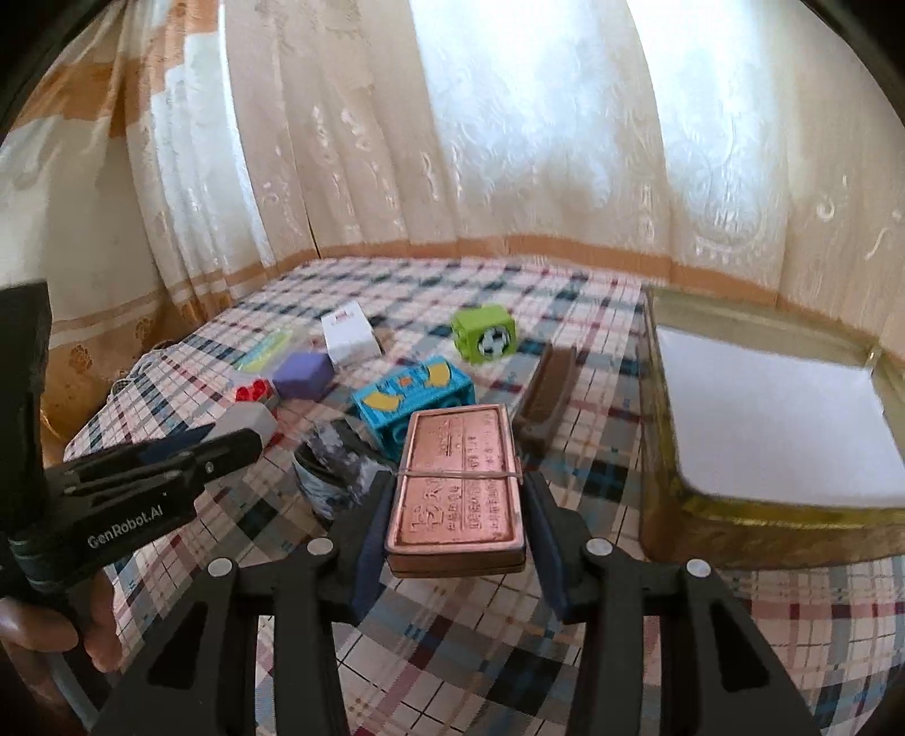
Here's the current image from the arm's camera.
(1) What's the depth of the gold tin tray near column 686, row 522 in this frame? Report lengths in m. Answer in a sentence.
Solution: The depth of the gold tin tray near column 686, row 522 is 0.104 m.
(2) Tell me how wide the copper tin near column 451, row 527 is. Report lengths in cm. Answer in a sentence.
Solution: A gripper closing on the copper tin near column 451, row 527 needs an opening of about 4.0 cm.
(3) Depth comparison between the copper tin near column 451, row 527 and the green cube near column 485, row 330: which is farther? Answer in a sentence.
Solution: Of the copper tin near column 451, row 527 and the green cube near column 485, row 330, the camera is farther from the green cube.
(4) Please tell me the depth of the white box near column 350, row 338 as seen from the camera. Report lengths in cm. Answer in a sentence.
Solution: The range from the camera to the white box near column 350, row 338 is 27.2 cm.
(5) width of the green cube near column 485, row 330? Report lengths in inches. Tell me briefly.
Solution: The green cube near column 485, row 330 measures 1.8 in across.
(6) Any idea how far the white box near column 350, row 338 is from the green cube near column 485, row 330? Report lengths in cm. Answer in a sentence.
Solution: Measured point to point, the white box near column 350, row 338 and the green cube near column 485, row 330 are 10.9 cm apart.
